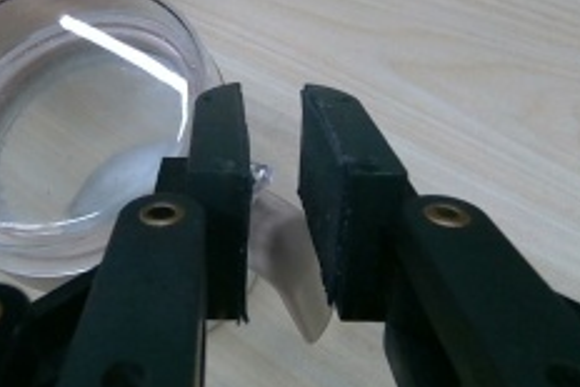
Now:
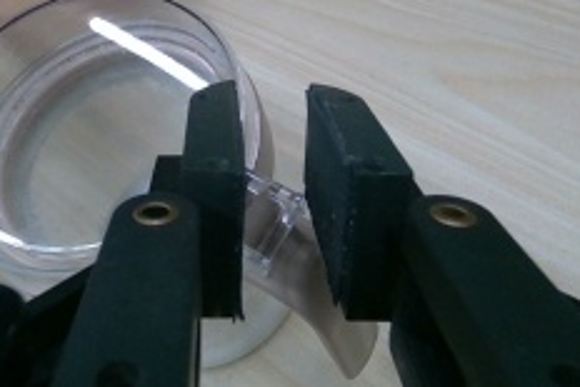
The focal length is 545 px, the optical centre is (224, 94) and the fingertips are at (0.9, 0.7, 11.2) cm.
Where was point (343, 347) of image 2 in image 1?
[304, 310]
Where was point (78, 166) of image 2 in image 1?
[41, 152]
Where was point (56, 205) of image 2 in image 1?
[28, 187]
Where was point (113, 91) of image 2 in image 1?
[76, 78]
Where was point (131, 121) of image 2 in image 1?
[91, 107]
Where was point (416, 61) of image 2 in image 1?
[367, 48]
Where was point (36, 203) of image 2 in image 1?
[3, 185]
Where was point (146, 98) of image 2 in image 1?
[107, 85]
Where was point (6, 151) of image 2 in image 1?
out of view
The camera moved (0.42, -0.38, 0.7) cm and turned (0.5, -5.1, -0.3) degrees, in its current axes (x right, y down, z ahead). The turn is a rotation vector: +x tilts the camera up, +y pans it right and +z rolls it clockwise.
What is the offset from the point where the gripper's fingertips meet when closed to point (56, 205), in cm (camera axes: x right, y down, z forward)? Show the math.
Same point in image 1: (28, 187)
Lens distortion: small
With the camera's turn undone = (28, 187) rotated by (-0.5, 5.1, 0.3) degrees = (80, 188)
Parallax in x = 80 − 56 = 24 px
Pixels from centre = 80 − 224 = -144 px
Depth = (focal length × move right − pixels from centre × move ahead) / parallax = (545 × 0.42 − (-144) × 0.7) / 24 = (228.9 − (-100.8)) / 24 = 329.7 / 24 = 13.7 cm
Right of the camera = (x − centre x) × depth / focal length = (56 − 224) × 13.7 / 545 = -4.2 cm
Down from the camera = (y − centre y) × depth / focal length = (205 − 94) × 13.7 / 545 = 2.8 cm
Offset = (right, down, depth) − fingertips = (-4.2, 2.8, 13.7) − (0.9, 0.7, 11.2) = (-5.1, 2.1, 2.5) cm
Between the fingers? no
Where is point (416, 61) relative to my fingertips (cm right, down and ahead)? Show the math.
Same point in image 1: (367, 48)
Lens distortion: small
With the camera's turn undone = (367, 48) rotated by (-0.5, 5.1, 0.3) degrees = (420, 52)
Parallax in y = 52 − 61 = -9 px, too small to triangulate
Estimated depth ≈ 24.2 cm
Right of the camera = (x − centre x) × depth / focal length = (416 − 224) × 24.2 / 545 = 8.5 cm
Down from the camera = (y − centre y) × depth / focal length = (61 − 94) × 24.2 / 545 = -1.5 cm
Offset = (right, down, depth) − fingertips = (8.5, -1.5, 24.2) − (0.9, 0.7, 11.2) = (7.6, -2.2, 13.0) cm
Between the fingers? no
